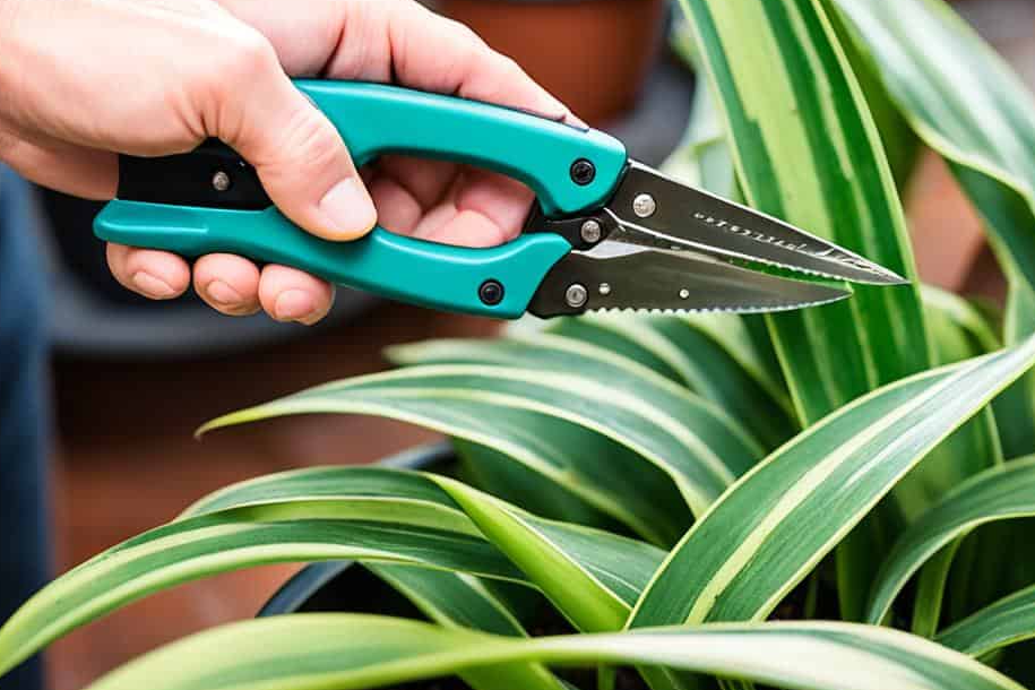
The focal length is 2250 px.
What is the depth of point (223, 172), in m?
0.573
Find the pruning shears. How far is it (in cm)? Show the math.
Pixel: (522, 275)
Opposite edges: (120, 178), (898, 281)
Span in pixels = √((898 - 120)² + (281 - 178)²) = 785 px
Actual span ≈ 20.1 cm
Depth = focal length × actual span / span in pixels = 2250 × 20.1 / 785 = 57.6 cm
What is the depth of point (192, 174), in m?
0.575
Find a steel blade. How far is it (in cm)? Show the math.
Pixel: (666, 284)
Opposite edges: (542, 281), (845, 291)
Span in pixels = √((845 - 542)² + (291 - 281)²) = 303 px
Actual span ≈ 7.8 cm
Depth = focal length × actual span / span in pixels = 2250 × 7.8 / 303 = 57.9 cm
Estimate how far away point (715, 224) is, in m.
0.563
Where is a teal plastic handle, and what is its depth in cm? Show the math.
Pixel: (345, 260)
Opposite edges: (98, 218), (542, 278)
Span in pixels = √((542 - 98)² + (278 - 218)²) = 448 px
Actual span ≈ 11.5 cm
Depth = focal length × actual span / span in pixels = 2250 × 11.5 / 448 = 57.8 cm
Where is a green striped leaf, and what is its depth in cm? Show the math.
Pixel: (546, 395)
Opposite edges: (204, 428), (760, 450)
Span in pixels = √((760 - 204)² + (450 - 428)²) = 556 px
Actual span ≈ 14.4 cm
Depth = focal length × actual span / span in pixels = 2250 × 14.4 / 556 = 58.3 cm
